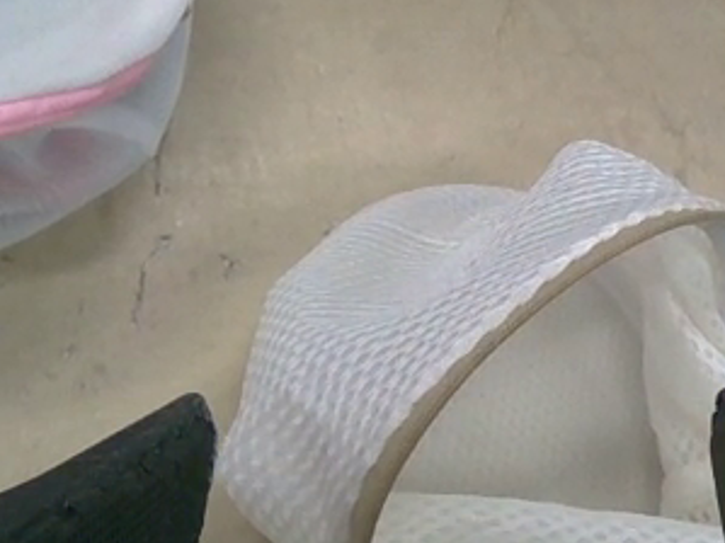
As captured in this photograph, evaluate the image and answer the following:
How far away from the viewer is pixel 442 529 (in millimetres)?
255

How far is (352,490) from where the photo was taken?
0.203 m

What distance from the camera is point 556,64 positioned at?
40.2 cm

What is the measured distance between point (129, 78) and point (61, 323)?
0.329 ft

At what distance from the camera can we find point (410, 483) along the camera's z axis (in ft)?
1.092

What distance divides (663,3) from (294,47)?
0.171 metres

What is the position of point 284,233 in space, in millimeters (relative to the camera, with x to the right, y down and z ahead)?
(-23, -12, 344)

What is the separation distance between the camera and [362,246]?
0.304 metres

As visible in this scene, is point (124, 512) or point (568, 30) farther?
point (568, 30)

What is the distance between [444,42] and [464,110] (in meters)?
0.028

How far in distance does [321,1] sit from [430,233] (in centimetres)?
11.3

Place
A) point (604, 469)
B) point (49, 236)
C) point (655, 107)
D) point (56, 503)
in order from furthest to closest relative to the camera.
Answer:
1. point (655, 107)
2. point (604, 469)
3. point (49, 236)
4. point (56, 503)

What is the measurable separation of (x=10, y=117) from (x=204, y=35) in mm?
144

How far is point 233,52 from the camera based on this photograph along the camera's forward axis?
358mm

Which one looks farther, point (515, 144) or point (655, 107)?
point (655, 107)

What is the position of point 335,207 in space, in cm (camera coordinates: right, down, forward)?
(-0.8, -2.2, 35.4)

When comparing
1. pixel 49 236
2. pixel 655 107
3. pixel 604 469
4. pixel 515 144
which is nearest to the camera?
pixel 49 236

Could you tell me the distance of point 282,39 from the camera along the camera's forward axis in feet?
1.197

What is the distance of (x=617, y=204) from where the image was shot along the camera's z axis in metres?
0.237

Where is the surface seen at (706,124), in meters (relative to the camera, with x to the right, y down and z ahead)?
(0.145, -0.062, 0.420)

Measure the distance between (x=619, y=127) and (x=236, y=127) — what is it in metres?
0.153

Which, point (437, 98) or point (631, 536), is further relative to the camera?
point (437, 98)

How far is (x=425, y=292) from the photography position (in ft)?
0.780
